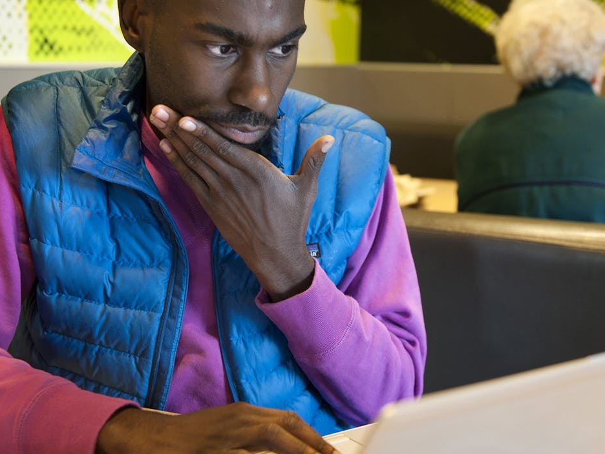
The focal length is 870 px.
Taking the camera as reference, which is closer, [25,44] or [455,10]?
[25,44]

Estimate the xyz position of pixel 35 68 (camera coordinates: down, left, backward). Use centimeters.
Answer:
(-39, 65, -215)

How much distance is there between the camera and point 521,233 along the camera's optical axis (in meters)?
1.69

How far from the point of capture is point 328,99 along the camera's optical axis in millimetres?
4072

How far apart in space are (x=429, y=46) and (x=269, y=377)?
3.70m

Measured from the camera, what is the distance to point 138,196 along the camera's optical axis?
1080 mm

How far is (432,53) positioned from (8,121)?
3.66m

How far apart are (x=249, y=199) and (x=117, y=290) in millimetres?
216

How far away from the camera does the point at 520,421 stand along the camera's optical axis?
595 mm

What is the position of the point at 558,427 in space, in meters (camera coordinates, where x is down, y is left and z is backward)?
(0.15, -0.19, -0.63)

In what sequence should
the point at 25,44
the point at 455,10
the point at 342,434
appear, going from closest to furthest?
the point at 342,434 → the point at 25,44 → the point at 455,10

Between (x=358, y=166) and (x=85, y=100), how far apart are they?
370 millimetres

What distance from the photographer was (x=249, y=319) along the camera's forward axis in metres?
1.07

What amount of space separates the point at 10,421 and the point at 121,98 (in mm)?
422

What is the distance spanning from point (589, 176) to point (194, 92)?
1287 millimetres

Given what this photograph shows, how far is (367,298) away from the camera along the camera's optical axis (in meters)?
1.14

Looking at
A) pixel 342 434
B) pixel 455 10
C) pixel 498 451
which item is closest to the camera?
pixel 498 451

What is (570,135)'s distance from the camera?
2.08 m

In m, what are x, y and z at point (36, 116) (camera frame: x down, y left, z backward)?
(-0.14, 0.34, -1.11)

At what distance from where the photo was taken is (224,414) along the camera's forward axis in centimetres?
83

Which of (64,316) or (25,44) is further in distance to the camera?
(25,44)

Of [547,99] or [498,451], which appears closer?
[498,451]

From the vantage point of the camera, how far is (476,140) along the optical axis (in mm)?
2257
